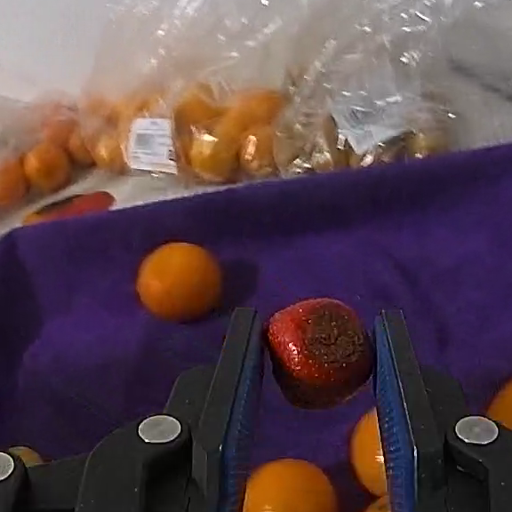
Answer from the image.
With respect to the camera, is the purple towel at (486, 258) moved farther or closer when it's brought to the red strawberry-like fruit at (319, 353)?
closer
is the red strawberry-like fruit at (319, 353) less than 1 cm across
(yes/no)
no
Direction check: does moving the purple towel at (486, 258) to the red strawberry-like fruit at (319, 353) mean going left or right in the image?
left
